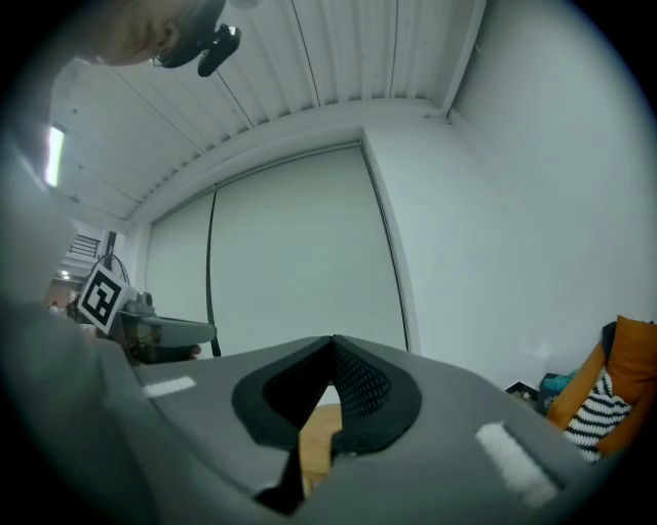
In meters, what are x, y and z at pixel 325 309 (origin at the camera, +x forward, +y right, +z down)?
(1.114, -0.028, 0.373)

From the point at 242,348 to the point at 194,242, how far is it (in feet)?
4.469

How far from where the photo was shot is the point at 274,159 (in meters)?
1.470

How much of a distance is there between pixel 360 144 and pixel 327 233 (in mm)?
1027

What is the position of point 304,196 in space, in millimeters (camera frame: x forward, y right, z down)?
(1352, -232, -575)

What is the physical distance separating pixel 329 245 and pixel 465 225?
102.3 centimetres

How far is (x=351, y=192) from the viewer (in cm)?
128.4

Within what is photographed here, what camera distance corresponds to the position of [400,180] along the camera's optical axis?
1015 millimetres

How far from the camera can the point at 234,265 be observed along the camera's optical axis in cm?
133.3

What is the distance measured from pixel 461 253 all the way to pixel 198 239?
2.518 metres

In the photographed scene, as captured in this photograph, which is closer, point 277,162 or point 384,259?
point 384,259

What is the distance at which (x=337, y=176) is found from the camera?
4.402 ft

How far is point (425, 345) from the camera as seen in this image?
0.767 meters

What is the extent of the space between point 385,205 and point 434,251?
50.5 cm

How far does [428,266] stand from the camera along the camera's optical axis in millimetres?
863

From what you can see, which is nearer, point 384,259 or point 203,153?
point 384,259

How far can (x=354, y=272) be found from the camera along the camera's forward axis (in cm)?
113.8

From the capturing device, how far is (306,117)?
1231 mm

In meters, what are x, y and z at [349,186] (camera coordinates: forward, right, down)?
(1.301, 0.177, -0.651)

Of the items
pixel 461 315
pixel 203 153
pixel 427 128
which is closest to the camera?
pixel 461 315

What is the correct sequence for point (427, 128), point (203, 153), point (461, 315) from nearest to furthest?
point (461, 315)
point (427, 128)
point (203, 153)

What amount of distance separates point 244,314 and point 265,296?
269 millimetres

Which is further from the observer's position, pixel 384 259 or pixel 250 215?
pixel 250 215
